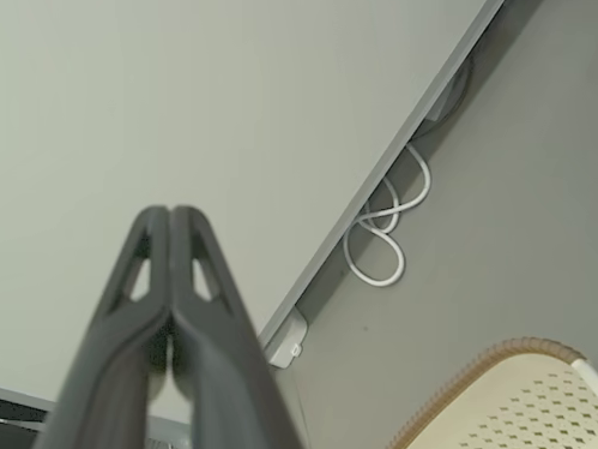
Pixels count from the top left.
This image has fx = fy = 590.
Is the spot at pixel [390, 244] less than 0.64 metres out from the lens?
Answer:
no
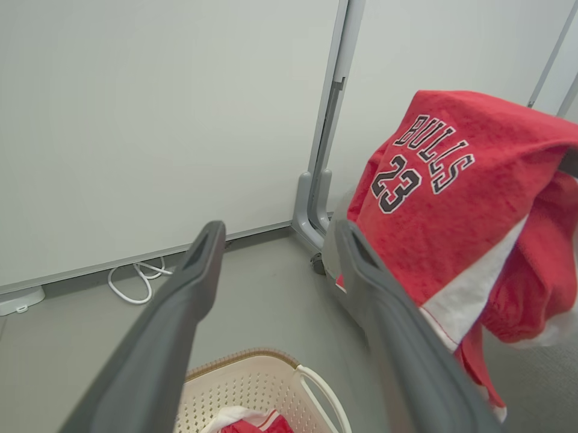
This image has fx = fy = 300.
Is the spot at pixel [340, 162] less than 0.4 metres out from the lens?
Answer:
no
